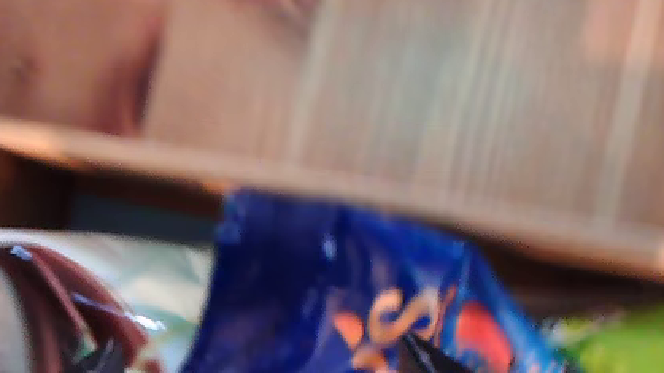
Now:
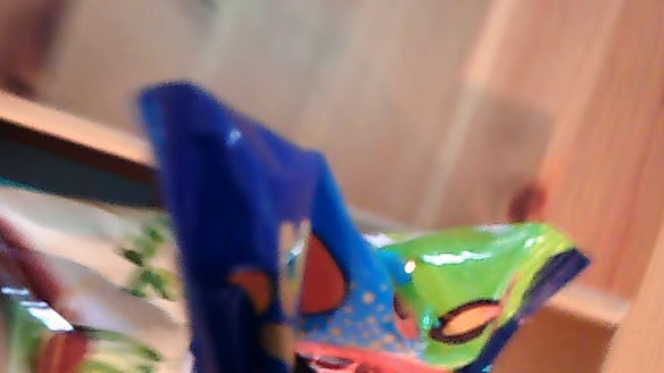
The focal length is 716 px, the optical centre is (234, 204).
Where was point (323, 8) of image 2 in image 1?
[432, 12]
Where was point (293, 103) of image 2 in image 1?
[411, 121]
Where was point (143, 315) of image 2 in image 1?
hidden
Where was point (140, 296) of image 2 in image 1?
hidden
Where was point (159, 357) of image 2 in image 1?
out of view
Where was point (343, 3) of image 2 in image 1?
[456, 3]
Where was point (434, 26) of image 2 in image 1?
[572, 7]
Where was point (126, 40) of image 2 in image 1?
[219, 83]
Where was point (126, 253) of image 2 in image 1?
hidden
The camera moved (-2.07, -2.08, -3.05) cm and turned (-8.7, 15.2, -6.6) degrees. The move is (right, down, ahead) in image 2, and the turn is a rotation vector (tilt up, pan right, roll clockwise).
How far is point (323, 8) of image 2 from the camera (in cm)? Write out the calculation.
In image 1: (432, 12)
Lens distortion: small
With the camera's turn undone = (432, 12) rotated by (8.7, -15.2, 6.6) degrees = (269, -86)
Parallax in y = -86 - 8 = -94 px
Pixels from centre = -86 - 204 = -290 px
Depth = (focal length · move down - pixels from centre · move ahead) / parallax = (716 · (-2.08) - (-290) · (-3.05)) / (-94) = (-1489.28 - 884.5) / (-94) = -2373.78 / (-94) = 25.3 cm
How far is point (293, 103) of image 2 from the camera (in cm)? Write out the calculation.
In image 1: (411, 121)
Lens distortion: small
With the camera's turn undone = (411, 121) rotated by (8.7, -15.2, 6.6) degrees = (234, 22)
Parallax in y = 22 - 103 = -81 px
Pixels from centre = 22 - 204 = -182 px
Depth = (focal length · move down - pixels from centre · move ahead) / parallax = (716 · (-2.08) - (-182) · (-3.05)) / (-81) = (-1489.28 - 555.1) / (-81) = -2044.38 / (-81) = 25.2 cm
